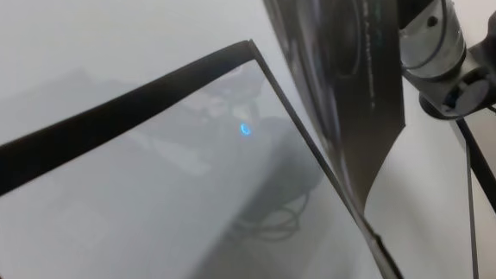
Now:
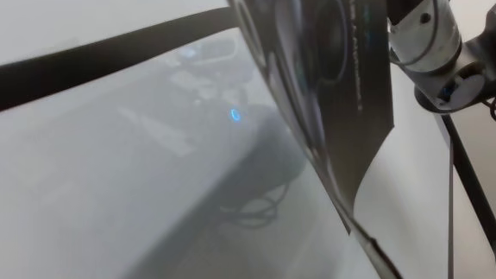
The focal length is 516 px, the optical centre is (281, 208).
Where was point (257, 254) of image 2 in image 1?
[285, 274]
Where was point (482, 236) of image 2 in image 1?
out of view
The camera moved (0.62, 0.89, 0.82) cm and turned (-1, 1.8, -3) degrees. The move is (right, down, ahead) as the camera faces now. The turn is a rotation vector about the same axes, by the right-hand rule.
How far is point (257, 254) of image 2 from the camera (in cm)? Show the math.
Same point in image 1: (285, 274)
Lens distortion: small
Corrected for the turn = (285, 274) rotated by (1, -1.8, 3) degrees = (266, 265)
Shift in y = 265 - 254 = 11 px
Pixels from centre = 265 - 208 = 57 px
Depth = (focal length * move down - pixels from centre * move ahead) / shift = (516 * 0.89 - 57 * 0.82) / 11 = (459.24 - 46.74) / 11 = 412.5 / 11 = 37.5 cm
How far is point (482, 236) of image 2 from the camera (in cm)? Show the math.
Same point in image 1: out of view, so can't triangulate
Depth: about 147.0 cm
